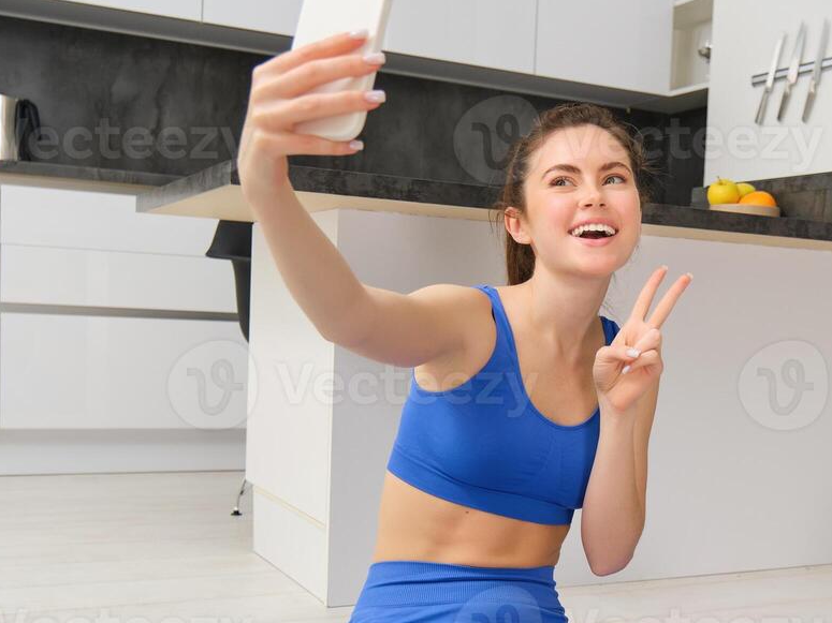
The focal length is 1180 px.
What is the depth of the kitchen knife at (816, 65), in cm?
425.4
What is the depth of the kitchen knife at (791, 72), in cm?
434.4
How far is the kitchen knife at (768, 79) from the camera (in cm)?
444.9
